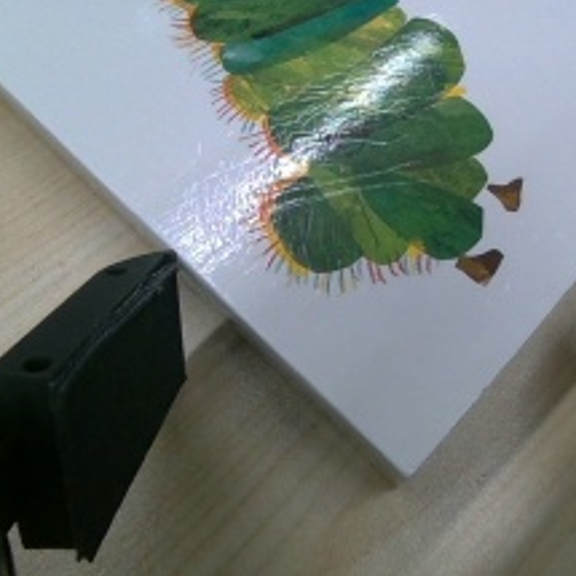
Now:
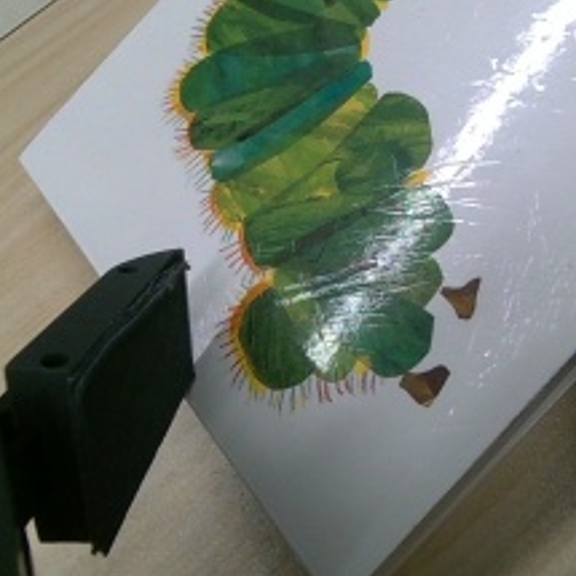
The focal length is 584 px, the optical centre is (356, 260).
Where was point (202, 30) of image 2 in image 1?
out of view
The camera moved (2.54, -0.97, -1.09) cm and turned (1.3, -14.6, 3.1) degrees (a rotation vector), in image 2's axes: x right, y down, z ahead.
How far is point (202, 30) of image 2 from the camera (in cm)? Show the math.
Match in image 1: out of view, so can't triangulate
Depth by eye ≈ 12.4 cm
